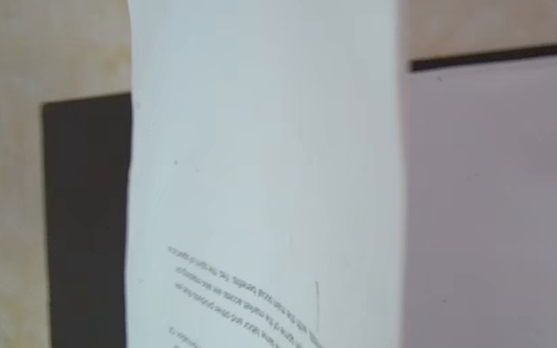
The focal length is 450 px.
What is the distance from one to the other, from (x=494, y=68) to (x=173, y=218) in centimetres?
14.4

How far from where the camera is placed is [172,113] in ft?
0.570

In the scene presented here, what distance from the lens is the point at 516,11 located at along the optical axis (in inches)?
7.41

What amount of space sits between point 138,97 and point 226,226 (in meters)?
0.069

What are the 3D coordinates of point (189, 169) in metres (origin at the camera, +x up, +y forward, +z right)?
(0.000, 0.166, -0.029)

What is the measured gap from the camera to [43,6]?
0.467 metres

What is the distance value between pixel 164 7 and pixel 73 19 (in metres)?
0.290

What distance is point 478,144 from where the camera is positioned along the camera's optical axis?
19.1 centimetres

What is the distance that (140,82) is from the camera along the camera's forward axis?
0.626 ft

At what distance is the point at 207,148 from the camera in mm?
159

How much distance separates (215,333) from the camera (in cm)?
15.6

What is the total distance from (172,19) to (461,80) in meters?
0.120

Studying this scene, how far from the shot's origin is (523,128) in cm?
17.8

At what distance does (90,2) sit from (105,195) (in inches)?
5.63

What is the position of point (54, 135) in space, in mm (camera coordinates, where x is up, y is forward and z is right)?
(27, 452, -190)

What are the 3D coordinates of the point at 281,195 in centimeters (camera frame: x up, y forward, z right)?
(-0.6, 13.1, 0.2)

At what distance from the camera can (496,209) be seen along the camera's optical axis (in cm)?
18.3

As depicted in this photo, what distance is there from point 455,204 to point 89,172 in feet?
1.042
